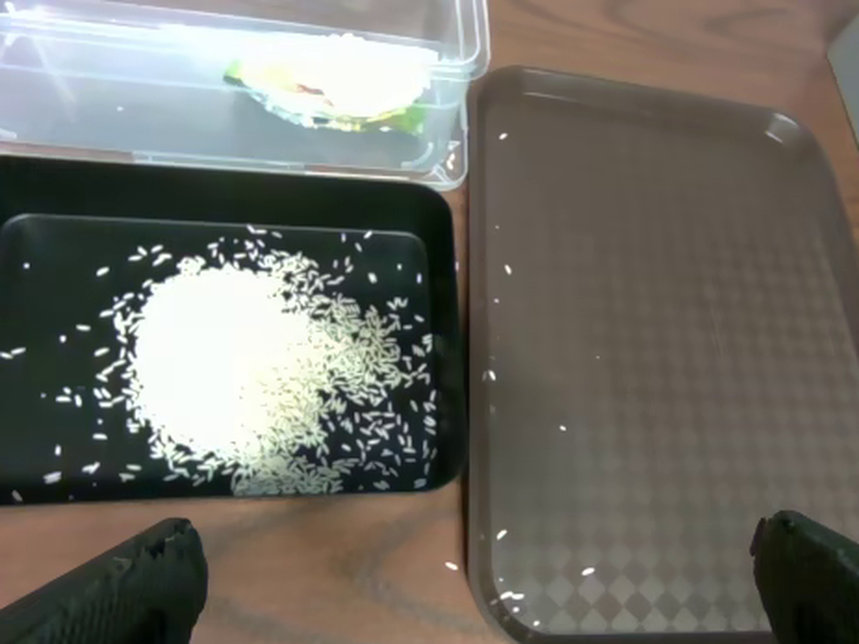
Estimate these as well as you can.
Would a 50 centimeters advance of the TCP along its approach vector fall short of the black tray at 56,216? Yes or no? no
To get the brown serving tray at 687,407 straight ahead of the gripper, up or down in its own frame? down
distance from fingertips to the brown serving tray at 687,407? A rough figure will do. about 32 centimeters
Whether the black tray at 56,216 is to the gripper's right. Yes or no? no
